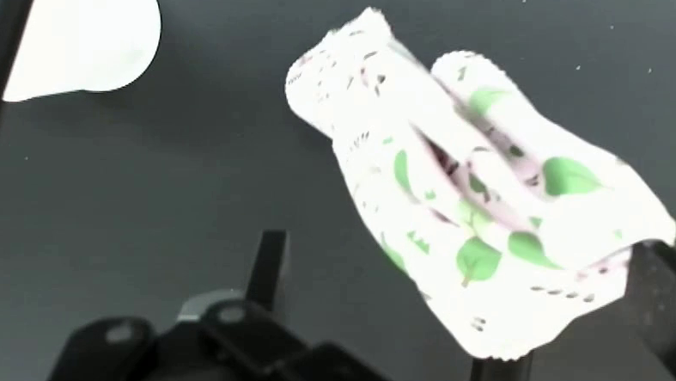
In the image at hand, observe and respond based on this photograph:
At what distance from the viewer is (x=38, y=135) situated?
43.0cm

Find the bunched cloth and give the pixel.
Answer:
(470, 189)

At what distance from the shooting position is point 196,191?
44.1 centimetres

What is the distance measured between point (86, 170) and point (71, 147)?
18 millimetres

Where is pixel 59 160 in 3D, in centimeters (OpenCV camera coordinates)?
(-19.2, -2.1, 43.6)

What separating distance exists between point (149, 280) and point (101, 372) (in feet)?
1.264

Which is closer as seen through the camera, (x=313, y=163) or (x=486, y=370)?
(x=313, y=163)

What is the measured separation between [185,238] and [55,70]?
0.163 m

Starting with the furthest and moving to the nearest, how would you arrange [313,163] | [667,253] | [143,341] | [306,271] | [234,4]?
[306,271], [313,163], [234,4], [667,253], [143,341]

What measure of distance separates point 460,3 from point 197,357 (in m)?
0.333

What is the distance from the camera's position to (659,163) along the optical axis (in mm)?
424

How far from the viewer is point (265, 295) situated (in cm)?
12.7

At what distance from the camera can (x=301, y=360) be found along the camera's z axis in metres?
0.095

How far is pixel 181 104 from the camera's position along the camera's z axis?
42.0 centimetres

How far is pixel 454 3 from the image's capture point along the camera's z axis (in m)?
0.393

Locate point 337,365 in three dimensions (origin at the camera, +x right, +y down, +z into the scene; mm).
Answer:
(0, 26, 94)

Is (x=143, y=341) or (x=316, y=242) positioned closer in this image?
(x=143, y=341)

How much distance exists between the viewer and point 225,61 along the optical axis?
1.342 ft
